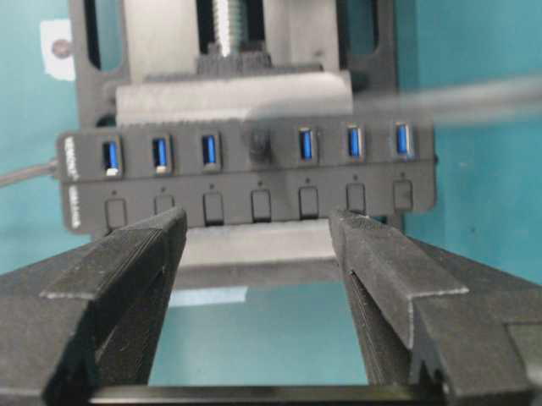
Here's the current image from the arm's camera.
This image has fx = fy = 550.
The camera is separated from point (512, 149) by 0.29 metres.
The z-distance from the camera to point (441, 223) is 0.29 metres.
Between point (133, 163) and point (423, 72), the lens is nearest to point (133, 163).
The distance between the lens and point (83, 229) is 0.24 metres.
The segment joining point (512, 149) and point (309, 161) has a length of 0.13 metres.
